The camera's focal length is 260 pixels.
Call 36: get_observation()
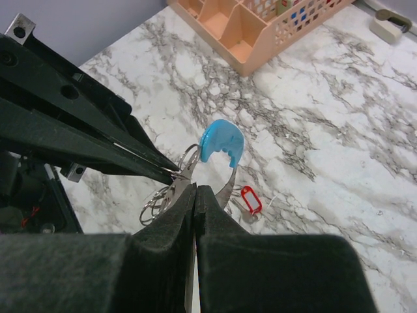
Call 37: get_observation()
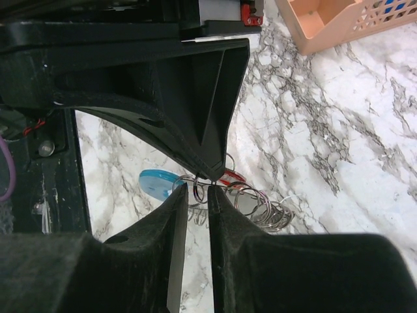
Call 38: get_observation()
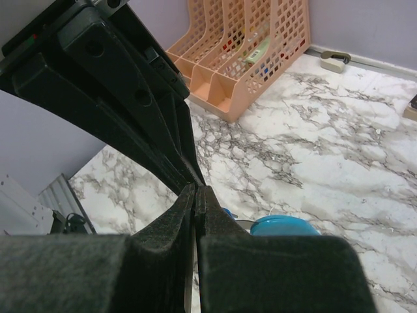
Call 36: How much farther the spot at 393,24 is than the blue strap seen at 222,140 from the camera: 27.3 cm.
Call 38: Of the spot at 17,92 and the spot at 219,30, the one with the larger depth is the spot at 219,30.
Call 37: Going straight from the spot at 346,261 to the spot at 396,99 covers 48.0 cm.
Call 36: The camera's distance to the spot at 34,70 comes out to 14.3 cm.
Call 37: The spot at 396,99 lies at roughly 40.6 cm from the camera.
